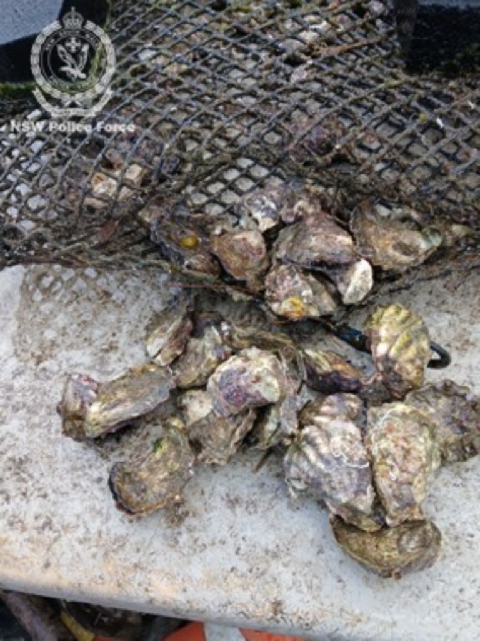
I need the length of the oyster at column 334, row 459. A rough figure will do.
Answer: 80mm
Ignore everything else; how wide is the oyster at column 334, row 459? A rough figure will do.
Answer: 51mm
Estimate how far from the lens the oyster at column 334, row 459 is. A rough figure will do.
Answer: 785mm
